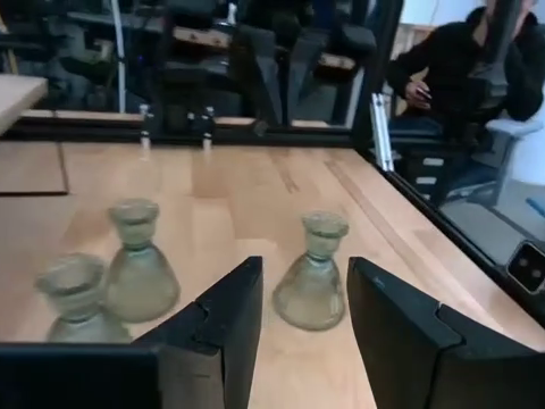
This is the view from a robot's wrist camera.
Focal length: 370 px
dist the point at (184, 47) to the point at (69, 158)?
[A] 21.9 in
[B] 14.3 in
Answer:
[B]
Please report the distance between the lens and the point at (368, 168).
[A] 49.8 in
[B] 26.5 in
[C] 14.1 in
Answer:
[B]
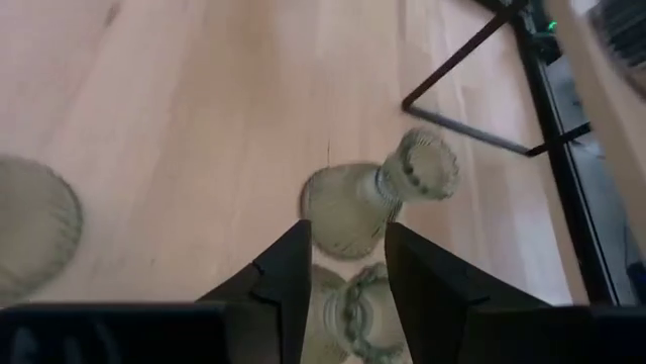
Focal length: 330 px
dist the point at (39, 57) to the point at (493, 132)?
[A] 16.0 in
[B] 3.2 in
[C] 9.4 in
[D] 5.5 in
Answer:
[A]
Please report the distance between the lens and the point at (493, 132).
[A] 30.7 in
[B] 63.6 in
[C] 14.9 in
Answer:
[C]
